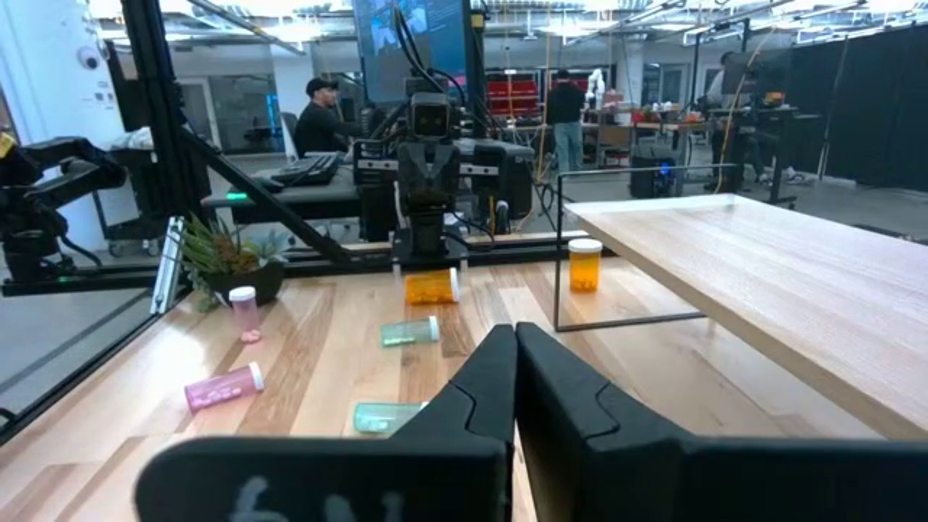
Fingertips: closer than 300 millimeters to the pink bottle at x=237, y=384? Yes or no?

No

